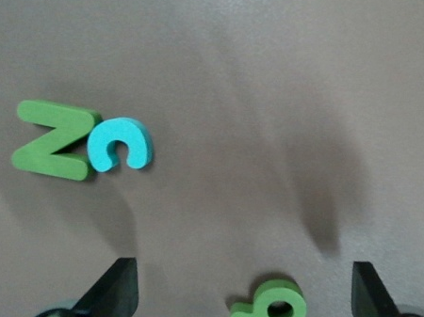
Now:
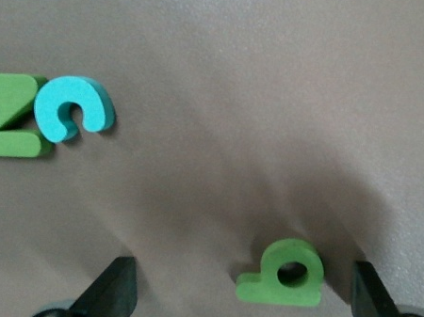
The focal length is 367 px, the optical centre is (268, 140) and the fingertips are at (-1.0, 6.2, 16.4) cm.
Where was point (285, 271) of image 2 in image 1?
[274, 307]
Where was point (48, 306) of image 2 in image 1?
[52, 305]
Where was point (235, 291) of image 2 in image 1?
out of view
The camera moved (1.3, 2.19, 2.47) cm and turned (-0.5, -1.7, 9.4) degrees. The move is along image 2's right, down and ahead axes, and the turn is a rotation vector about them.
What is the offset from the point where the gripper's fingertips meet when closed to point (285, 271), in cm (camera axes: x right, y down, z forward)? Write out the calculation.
Same point in image 1: (274, 307)
Lens distortion: small
Corrected for the turn = (274, 307) rotated by (0.5, 1.7, -9.4) degrees = (312, 299)
Parallax in y = 299 - 271 = 28 px
Pixels from centre = 299 - 140 = 159 px
Depth = (focal length * move down - pixels from centre * move ahead) / parallax = (367 * 2.19 - 159 * 2.47) / 28 = (803.73 - 392.73) / 28 = 411 / 28 = 14.7 cm
Right of the camera = (x - centre x) * depth / focal length = (285 - 268) * 14.7 / 367 = 0.7 cm
Down from the camera = (y - centre y) * depth / focal length = (271 - 140) * 14.7 / 367 = 5.2 cm
From the fingertips = (right, down, depth) - fingertips = (0.7, 5.2, 14.7) - (-1.0, 6.2, 16.4) = (1.7, -1.0, -1.7) cm
Between the fingers? maybe
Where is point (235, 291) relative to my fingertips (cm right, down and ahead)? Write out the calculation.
Same point in image 1: out of view, so can't triangulate
Estimated depth ≈ 14.5 cm
Right of the camera = (x - centre x) * depth / focal length = (235 - 268) * 14.5 / 367 = -1.3 cm
Down from the camera = (y - centre y) * depth / focal length = (291 - 140) * 14.5 / 367 = 6.0 cm
From the fingertips = (right, down, depth) - fingertips = (-1.3, 6.0, 14.5) - (-1.0, 6.2, 16.4) = (-0.3, -0.2, -1.9) cm
Between the fingers? yes
